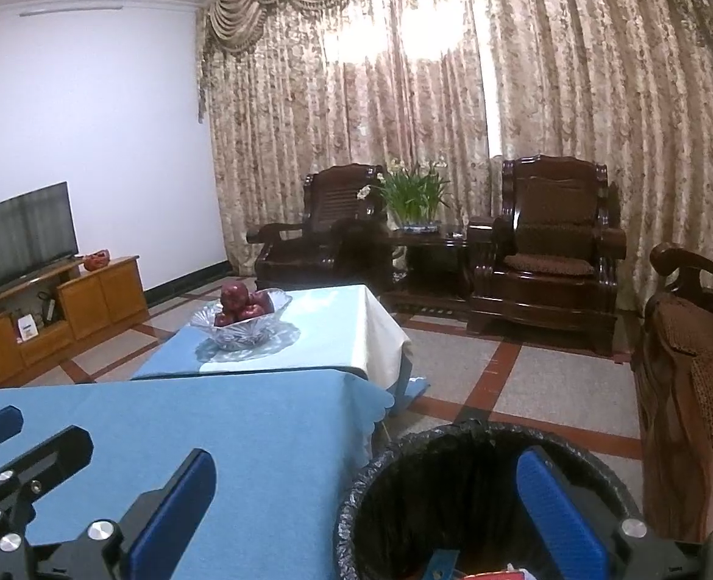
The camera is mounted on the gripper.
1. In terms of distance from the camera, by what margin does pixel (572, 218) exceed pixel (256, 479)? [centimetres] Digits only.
156
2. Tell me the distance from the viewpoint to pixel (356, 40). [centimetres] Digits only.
260
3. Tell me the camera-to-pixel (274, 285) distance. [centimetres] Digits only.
263
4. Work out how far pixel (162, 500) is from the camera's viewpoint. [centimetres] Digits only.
8
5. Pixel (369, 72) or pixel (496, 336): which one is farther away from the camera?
pixel (369, 72)
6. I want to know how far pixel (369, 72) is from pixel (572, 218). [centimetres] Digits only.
188
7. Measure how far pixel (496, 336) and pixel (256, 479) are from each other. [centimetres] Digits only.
171
